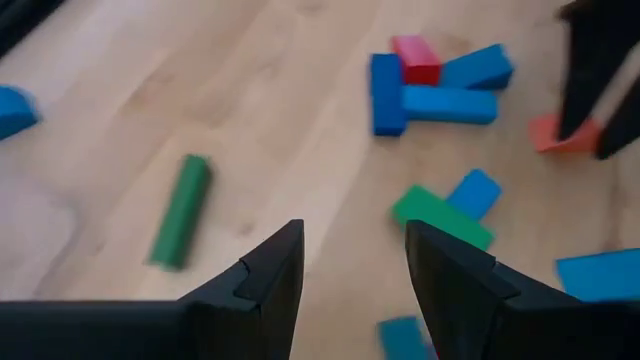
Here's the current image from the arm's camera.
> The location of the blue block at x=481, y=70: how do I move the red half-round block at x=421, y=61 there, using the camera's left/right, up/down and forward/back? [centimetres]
5.3 cm right, 0.3 cm down, 1.0 cm forward.
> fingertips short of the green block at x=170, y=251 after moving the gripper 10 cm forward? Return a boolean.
False
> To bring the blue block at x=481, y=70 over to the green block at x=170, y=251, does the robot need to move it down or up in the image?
Down.
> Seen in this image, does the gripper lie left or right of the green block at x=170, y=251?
Right.
